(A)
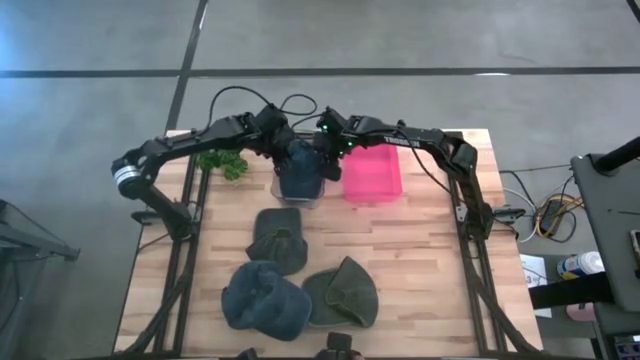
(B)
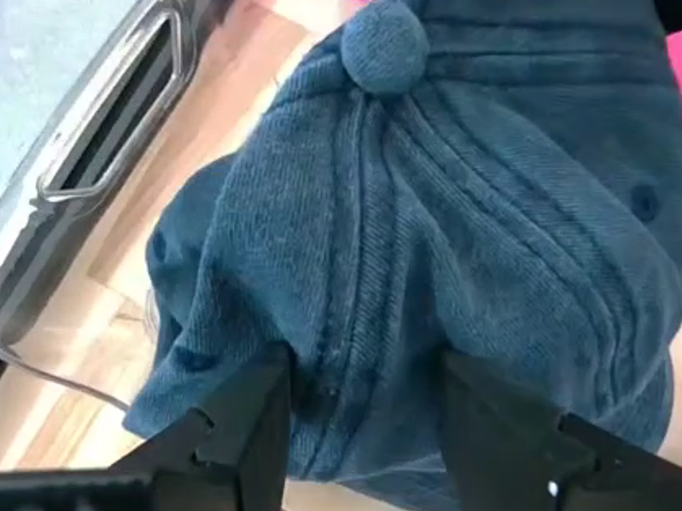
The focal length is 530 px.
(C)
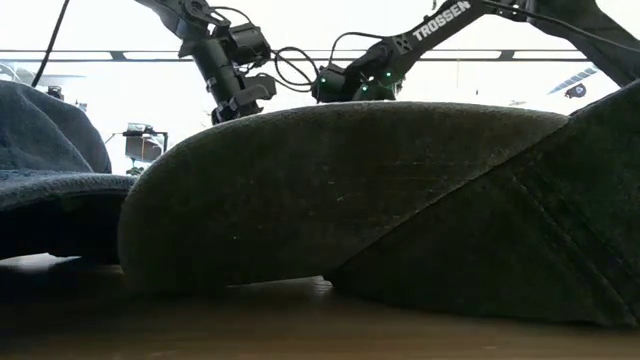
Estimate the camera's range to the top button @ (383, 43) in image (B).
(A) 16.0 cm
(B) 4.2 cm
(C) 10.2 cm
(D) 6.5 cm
(C)
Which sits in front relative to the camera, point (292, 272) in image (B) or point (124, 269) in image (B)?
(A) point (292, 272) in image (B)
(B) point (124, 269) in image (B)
(A)
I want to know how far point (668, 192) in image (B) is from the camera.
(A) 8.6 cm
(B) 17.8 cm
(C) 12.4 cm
(C)
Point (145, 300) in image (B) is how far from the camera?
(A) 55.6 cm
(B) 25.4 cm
(B)
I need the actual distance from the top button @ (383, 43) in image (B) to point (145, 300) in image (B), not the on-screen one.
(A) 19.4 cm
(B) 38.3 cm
(A)
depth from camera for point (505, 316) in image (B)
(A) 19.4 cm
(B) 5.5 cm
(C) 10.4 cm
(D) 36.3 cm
(C)
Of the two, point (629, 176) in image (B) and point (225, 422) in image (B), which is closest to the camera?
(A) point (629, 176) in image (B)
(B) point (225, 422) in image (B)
(B)
